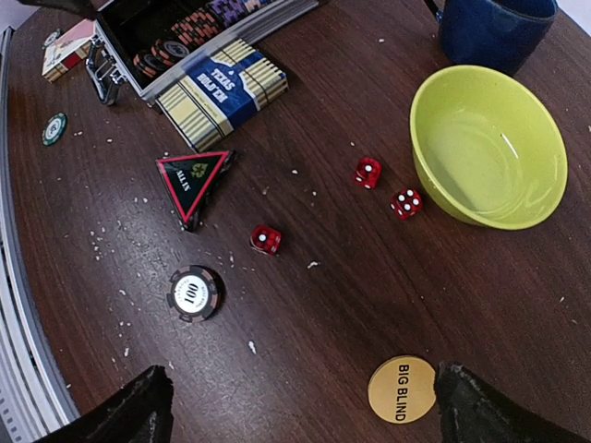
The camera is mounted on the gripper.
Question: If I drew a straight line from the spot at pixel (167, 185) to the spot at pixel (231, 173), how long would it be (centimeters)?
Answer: approximately 5.1 cm

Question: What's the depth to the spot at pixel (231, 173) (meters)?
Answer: approximately 0.228 m

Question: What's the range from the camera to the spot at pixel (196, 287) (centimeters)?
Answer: approximately 20.3 cm

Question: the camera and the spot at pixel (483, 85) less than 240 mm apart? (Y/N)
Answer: Y

